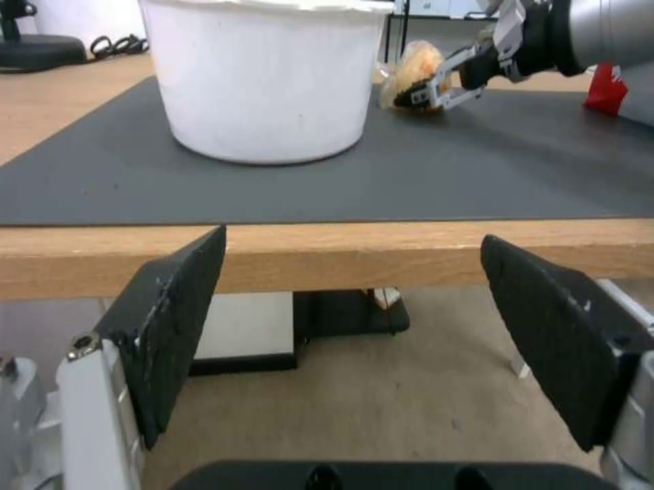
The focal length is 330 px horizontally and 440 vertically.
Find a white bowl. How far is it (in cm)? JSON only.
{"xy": [266, 80], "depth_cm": 24.3}
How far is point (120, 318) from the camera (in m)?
0.079
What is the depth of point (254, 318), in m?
1.088
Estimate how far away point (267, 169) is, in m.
0.280
